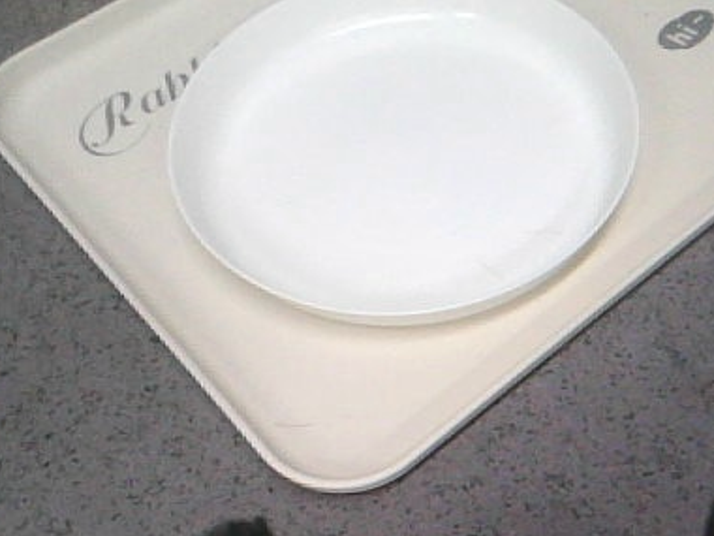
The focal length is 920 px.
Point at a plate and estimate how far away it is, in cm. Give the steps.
Position in the image: (404, 141)
Opposite edges: (170, 145), (636, 145)
Apparent size = 636 - 170 = 466 px
Physical size ≈ 18.2 cm
Distance = focal length × physical size / apparent size = 920 × 18.2 / 466 = 35.9 cm
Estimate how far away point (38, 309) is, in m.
0.350
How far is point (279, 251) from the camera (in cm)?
35.4
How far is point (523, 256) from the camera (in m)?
0.347
